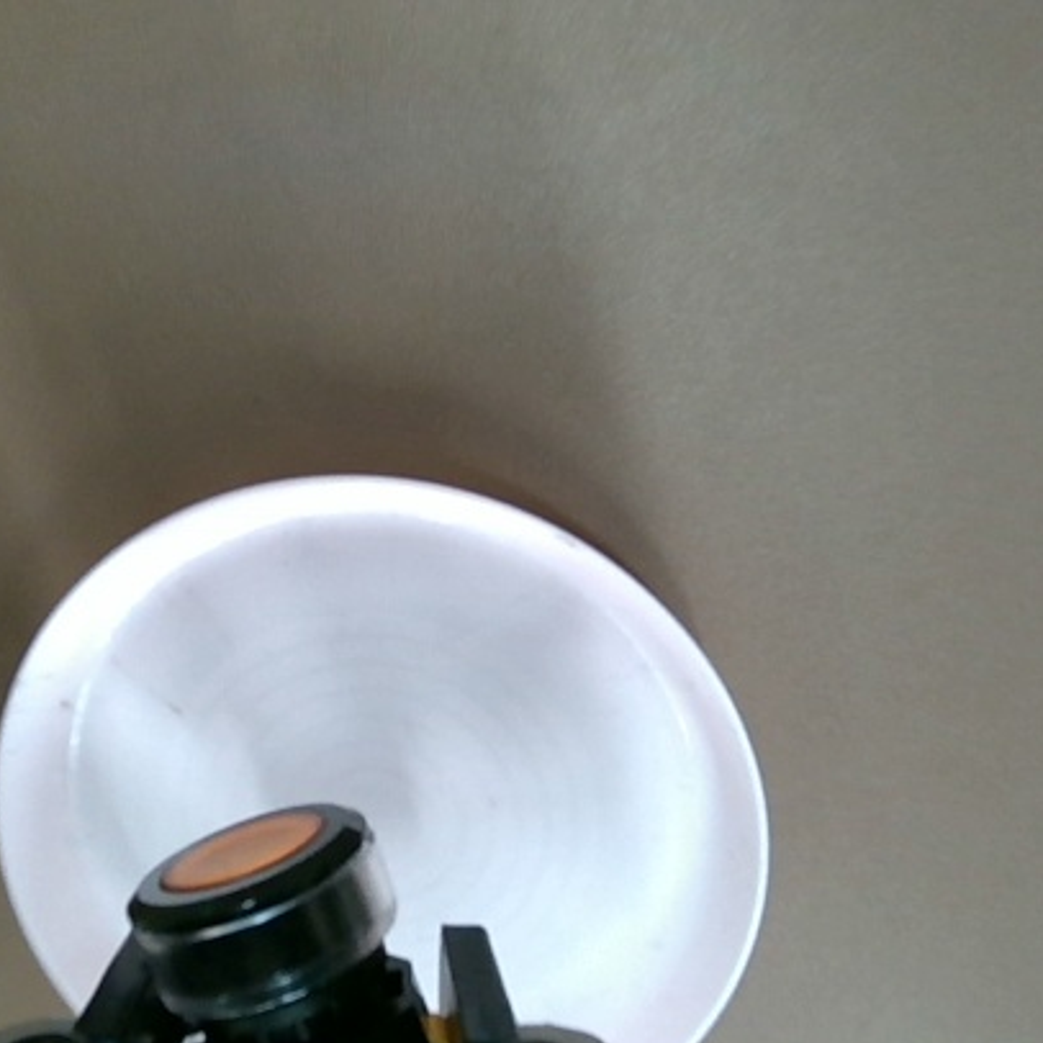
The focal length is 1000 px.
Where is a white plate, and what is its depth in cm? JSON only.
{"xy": [404, 653], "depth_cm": 22.9}
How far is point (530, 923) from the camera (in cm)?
24.7
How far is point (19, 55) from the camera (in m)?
0.208
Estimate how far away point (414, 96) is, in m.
0.201
